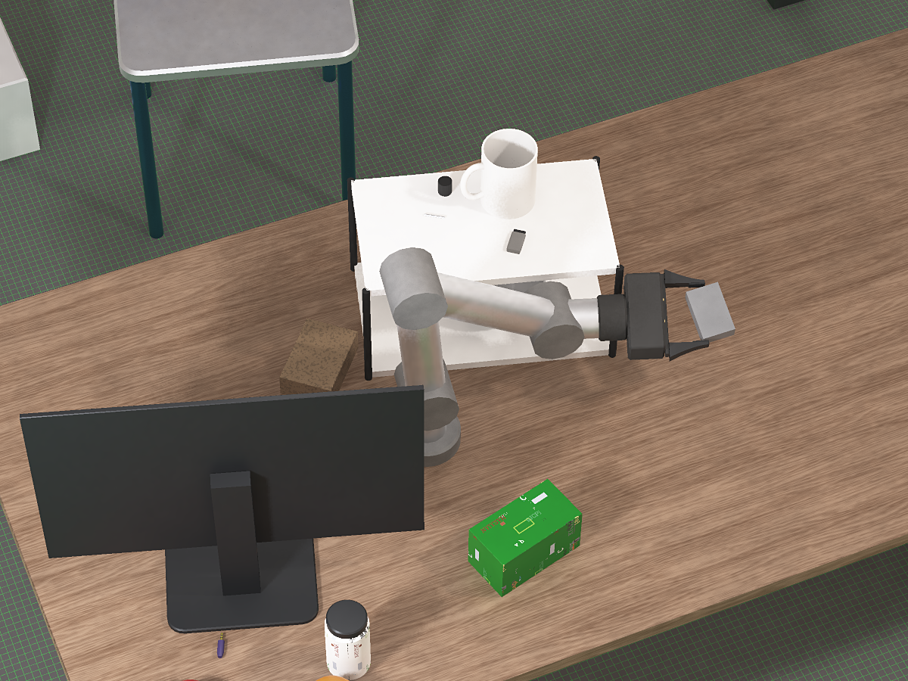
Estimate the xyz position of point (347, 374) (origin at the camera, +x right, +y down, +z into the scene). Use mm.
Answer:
(-166, 54, 3970)

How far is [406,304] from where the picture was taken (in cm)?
355.5

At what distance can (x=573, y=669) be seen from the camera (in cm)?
434.4

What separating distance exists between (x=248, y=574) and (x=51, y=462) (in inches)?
14.57

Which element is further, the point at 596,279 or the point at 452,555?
the point at 596,279

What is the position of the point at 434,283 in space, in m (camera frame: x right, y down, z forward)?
(-0.027, -0.080, 3.568)

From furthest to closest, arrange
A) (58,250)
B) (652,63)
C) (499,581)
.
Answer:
(652,63)
(58,250)
(499,581)

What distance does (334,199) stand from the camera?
5015 millimetres

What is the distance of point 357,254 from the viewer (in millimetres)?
4125

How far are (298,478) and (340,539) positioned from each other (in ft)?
0.87

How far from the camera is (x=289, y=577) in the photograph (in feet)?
12.21

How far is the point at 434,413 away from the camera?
376.9 cm

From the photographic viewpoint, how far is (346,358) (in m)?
3.95

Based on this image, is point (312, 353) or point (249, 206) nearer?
point (312, 353)

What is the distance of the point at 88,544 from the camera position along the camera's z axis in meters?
3.61

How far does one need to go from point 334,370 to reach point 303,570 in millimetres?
353

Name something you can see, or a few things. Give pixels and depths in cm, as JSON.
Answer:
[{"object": "plug", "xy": [516, 241], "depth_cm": 385.3}, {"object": "box", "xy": [318, 359], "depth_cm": 393.5}]

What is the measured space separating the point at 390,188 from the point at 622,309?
424 millimetres
